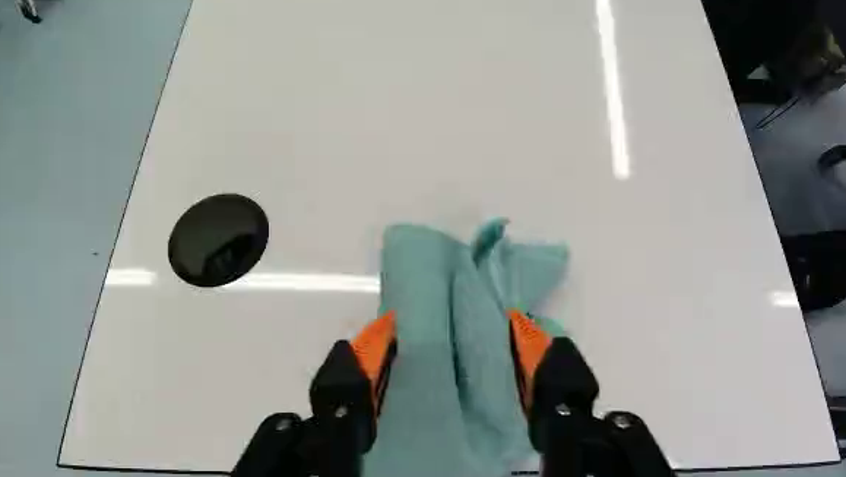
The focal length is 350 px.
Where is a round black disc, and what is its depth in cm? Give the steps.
Position in the image: (219, 242)
Endpoints: (168, 240), (268, 240)
Size in pixels = 268 − 168 = 100 px
Actual size ≈ 9.0 cm
Depth = focal length × actual size / size in pixels = 350 × 9.0 / 100 = 31.5 cm
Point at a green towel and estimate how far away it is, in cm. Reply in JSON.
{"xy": [441, 353], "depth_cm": 23.5}
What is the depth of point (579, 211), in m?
0.314
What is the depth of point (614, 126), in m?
0.344
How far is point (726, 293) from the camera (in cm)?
28.4
